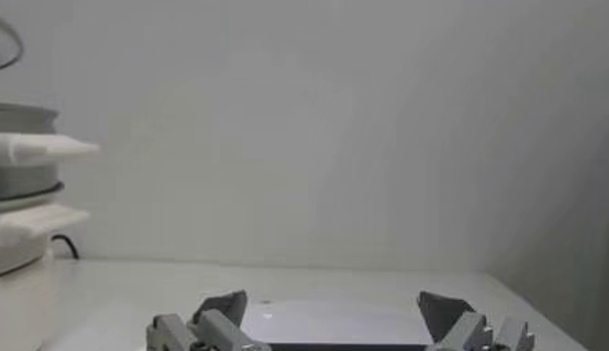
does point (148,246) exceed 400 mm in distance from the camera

yep

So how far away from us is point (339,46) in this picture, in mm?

665 mm

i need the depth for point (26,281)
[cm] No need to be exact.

38 cm

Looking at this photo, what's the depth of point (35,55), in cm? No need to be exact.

69 cm

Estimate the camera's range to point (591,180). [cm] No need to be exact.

67 cm

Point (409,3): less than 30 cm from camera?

nope

